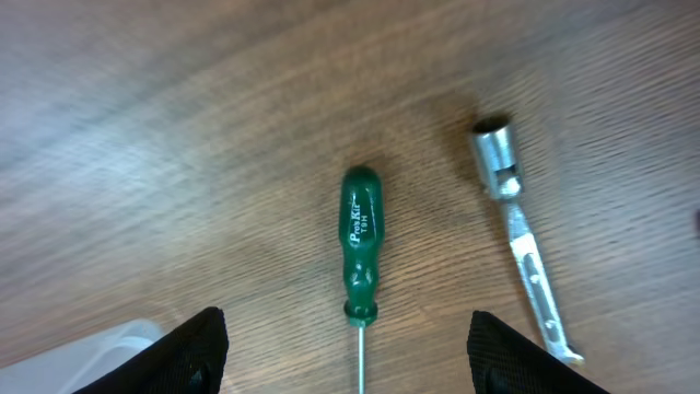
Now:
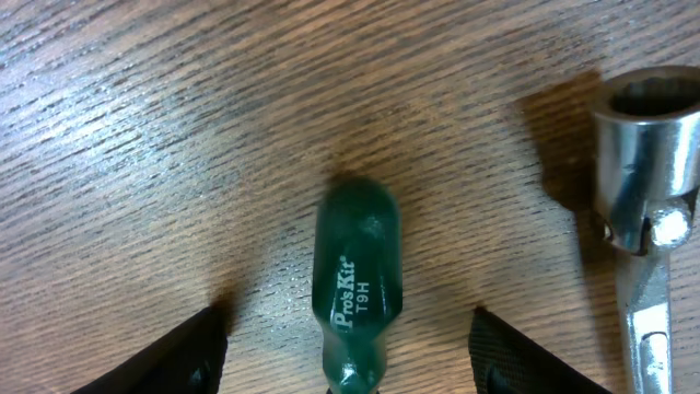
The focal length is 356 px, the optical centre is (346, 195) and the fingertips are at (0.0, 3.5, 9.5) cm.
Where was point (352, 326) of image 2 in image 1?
[359, 241]
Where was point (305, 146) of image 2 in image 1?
[333, 152]
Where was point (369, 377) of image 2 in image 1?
[367, 276]
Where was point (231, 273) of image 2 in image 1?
[290, 225]
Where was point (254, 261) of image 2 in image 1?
[304, 218]
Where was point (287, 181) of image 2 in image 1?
[324, 171]
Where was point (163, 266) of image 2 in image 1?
[252, 223]
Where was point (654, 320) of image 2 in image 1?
[526, 245]
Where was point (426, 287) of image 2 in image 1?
[401, 233]
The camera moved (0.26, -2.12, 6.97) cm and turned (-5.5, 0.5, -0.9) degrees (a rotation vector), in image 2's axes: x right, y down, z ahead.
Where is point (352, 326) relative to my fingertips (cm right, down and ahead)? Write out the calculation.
In image 1: (359, 241)
Lens distortion: small
With the camera's turn undone = (359, 241) rotated by (5.5, -0.5, 0.9) degrees = (355, 207)
Disparity in y = 207 - 326 = -119 px
Pixels from centre = 207 - 195 = 12 px
Depth = (focal length * move down - pixels from centre * move ahead) / disparity = (356 * (-2.12) - 12 * 6.97) / (-119) = (-754.72 - 83.64) / (-119) = -838.36 / (-119) = 7.0 cm
Right of the camera = (x - centre x) * depth / focal length = (352 - 346) * 7.0 / 356 = 0.1 cm
Down from the camera = (y - centre y) * depth / focal length = (326 - 195) * 7.0 / 356 = 2.6 cm
Offset = (right, down, depth) - fingertips = (0.1, 2.6, 7.0) - (0.0, 3.5, 9.5) = (0.1, -0.9, -2.5) cm
Between the fingers? no
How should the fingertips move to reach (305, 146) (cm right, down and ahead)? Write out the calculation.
In image 1: (333, 152)
Lens distortion: small
With the camera's turn undone = (333, 152) rotated by (5.5, -0.5, 0.9) degrees = (331, 117)
Disparity in y = 117 - 146 = -29 px
Pixels from centre = 117 - 195 = -78 px
Depth = (focal length * move down - pixels from centre * move ahead) / disparity = (356 * (-2.12) - (-78) * 6.97) / (-29) = (-754.72 - (-543.66)) / (-29) = -211.06 / (-29) = 7.3 cm
Right of the camera = (x - centre x) * depth / focal length = (305 - 346) * 7.3 / 356 = -0.8 cm
Down from the camera = (y - centre y) * depth / focal length = (146 - 195) * 7.3 / 356 = -1.0 cm
Offset = (right, down, depth) - fingertips = (-0.8, -1.0, 7.3) - (0.0, 3.5, 9.5) = (-0.8, -4.5, -2.2) cm
Between the fingers? no
